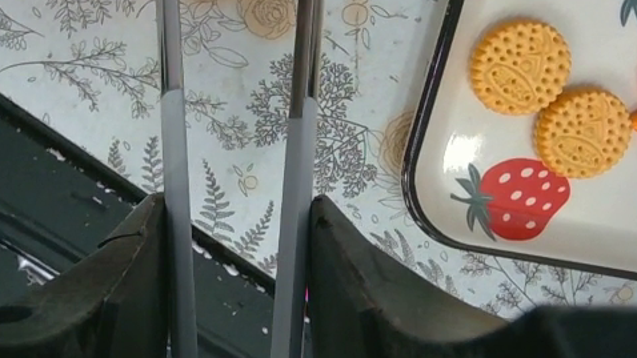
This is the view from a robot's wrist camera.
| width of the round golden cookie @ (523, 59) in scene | 5.0cm |
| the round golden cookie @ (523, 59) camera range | 28.0cm |
